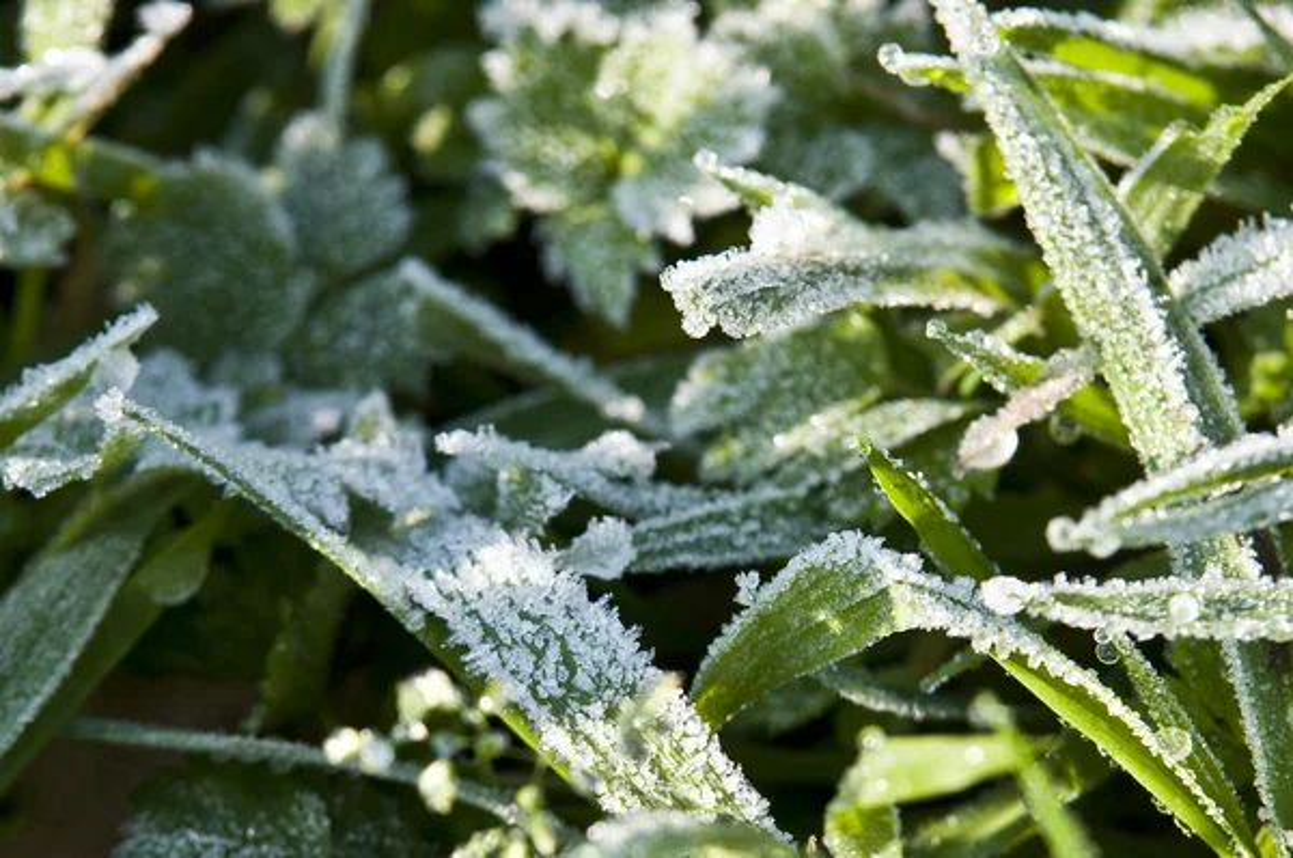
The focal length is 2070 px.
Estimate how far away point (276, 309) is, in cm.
22.3
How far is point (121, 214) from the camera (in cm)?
22.0
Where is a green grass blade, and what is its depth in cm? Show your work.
Location: (929, 518)
Edge pixels: (858, 438), (985, 578)
Apparent size = sqrt((985 - 858)^2 + (578 - 438)^2) = 189 px
Physical size ≈ 1.5 cm
Depth = focal length * physical size / apparent size = 2070 * 1.5 / 189 = 16.4 cm
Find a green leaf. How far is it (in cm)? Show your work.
Location: (507, 637)
Edge pixels: (119, 397), (772, 824)
Apparent size = sqrt((772 - 119)^2 + (824 - 397)^2) = 780 px
Physical size ≈ 6.1 cm
Depth = focal length * physical size / apparent size = 2070 * 6.1 / 780 = 16.2 cm
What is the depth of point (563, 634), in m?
0.161
